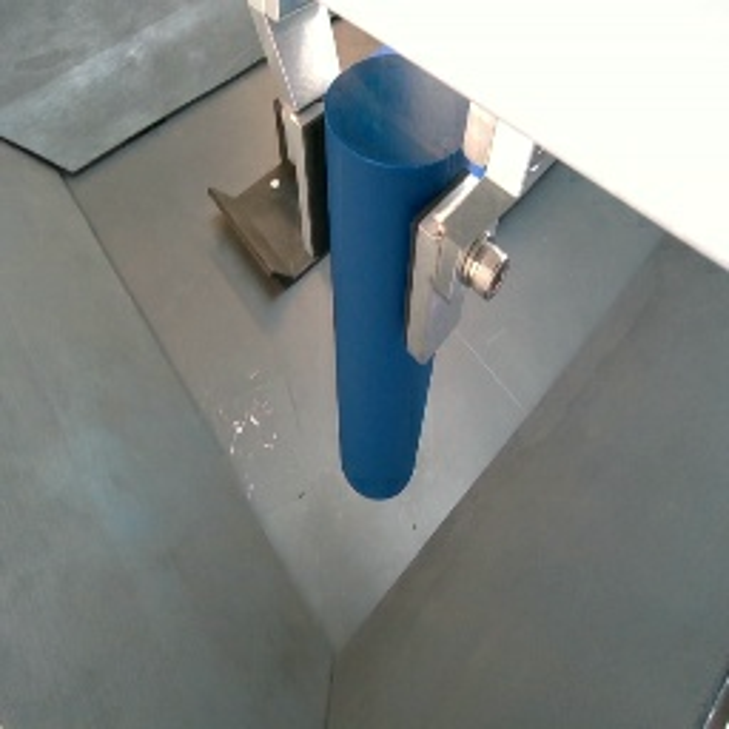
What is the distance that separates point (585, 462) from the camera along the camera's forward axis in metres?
0.350

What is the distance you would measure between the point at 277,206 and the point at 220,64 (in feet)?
0.696

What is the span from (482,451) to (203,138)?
0.457 meters

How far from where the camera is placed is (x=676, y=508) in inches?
11.12

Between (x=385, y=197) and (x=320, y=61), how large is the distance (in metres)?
0.038

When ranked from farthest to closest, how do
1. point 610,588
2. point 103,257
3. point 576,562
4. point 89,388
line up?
point 103,257, point 89,388, point 576,562, point 610,588

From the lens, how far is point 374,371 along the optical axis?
16.1 centimetres

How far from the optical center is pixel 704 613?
23.2cm

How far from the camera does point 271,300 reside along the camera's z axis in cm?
48.7

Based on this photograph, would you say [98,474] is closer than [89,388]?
Yes

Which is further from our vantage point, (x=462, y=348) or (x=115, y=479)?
(x=462, y=348)

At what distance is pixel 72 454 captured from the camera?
0.319m

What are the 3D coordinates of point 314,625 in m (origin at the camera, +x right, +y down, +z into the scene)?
(-0.034, 0.158, 0.358)

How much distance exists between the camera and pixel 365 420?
0.594 ft

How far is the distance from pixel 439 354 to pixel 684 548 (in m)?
0.248

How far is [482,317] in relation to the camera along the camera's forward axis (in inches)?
19.07

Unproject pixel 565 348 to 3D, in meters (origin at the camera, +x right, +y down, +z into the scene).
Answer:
(0.222, -0.012, 0.471)

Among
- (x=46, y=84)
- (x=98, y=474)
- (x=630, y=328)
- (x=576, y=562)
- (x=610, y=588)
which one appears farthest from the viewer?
(x=46, y=84)

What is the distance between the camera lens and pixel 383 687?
12.09 inches

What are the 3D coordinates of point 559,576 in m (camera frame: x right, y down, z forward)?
(0.135, 0.106, 0.293)

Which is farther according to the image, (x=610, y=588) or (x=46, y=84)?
(x=46, y=84)

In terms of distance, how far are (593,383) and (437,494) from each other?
167mm

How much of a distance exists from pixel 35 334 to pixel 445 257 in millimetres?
381
